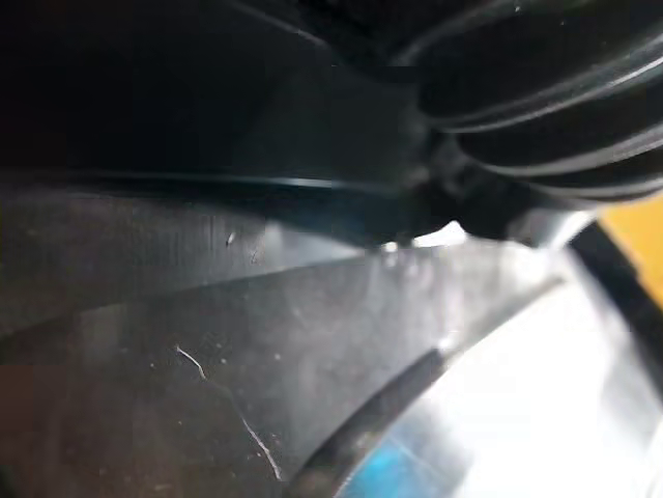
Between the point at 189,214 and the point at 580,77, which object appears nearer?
the point at 580,77

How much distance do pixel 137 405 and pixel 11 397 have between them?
0.073 feet

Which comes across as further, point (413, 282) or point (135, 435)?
point (413, 282)

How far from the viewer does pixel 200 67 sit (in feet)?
0.23

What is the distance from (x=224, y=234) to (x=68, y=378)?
46 mm

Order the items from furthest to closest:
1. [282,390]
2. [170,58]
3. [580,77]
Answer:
[282,390], [170,58], [580,77]

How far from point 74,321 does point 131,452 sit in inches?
1.35

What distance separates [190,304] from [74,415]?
0.104 ft

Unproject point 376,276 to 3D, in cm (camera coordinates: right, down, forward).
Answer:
(1.4, 0.6, 11.5)

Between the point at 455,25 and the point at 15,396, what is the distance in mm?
109

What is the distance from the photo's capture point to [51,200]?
68mm

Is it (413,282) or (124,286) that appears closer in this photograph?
(124,286)

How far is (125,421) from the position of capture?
0.237 feet

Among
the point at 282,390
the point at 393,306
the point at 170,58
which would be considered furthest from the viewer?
the point at 393,306

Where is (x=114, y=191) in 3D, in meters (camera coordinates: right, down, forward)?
(-0.053, -0.016, 0.074)

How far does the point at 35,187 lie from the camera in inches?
2.59

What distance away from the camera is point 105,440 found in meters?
0.07

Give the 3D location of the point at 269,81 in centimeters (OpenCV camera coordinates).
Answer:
(-1.9, -4.8, 8.5)

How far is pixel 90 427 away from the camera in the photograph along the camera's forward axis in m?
0.07

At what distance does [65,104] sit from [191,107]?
2.4 centimetres

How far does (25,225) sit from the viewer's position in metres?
0.07

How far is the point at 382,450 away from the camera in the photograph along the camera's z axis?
0.363 feet

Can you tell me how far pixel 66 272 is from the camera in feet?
0.23
